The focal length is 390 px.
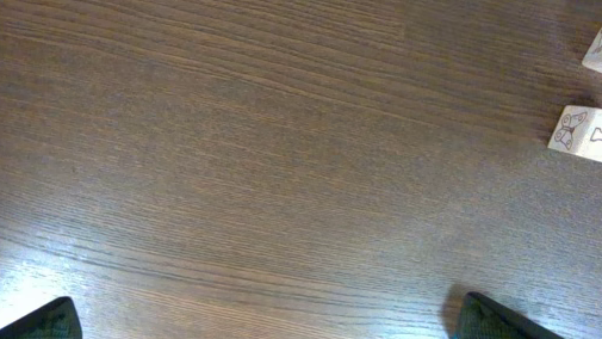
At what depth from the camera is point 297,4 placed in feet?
0.854

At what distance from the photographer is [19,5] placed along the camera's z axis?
254 mm

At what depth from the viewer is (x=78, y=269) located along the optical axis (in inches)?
11.69

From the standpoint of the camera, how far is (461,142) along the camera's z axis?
284 millimetres

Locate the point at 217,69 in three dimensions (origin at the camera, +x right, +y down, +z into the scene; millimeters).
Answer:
(-58, -69, 268)

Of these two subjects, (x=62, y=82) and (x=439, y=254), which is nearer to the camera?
(x=62, y=82)

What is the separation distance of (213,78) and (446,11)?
0.531 ft

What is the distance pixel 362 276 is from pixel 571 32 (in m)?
0.220

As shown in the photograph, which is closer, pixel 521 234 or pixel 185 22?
pixel 185 22

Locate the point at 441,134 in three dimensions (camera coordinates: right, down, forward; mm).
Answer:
(99, -25, 282)

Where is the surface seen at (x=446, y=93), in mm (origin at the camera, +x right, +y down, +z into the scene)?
(100, -52, 276)

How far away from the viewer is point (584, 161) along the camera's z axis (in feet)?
0.950

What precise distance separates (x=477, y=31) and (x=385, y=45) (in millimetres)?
61

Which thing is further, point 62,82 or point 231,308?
point 231,308

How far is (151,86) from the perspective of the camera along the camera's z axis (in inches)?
10.57

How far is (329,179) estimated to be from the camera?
0.287m

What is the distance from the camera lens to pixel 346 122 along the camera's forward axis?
278mm

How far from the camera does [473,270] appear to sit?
1.003ft

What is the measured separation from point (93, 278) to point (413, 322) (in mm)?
261

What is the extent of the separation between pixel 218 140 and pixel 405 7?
0.155m

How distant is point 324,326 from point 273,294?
5.1 cm
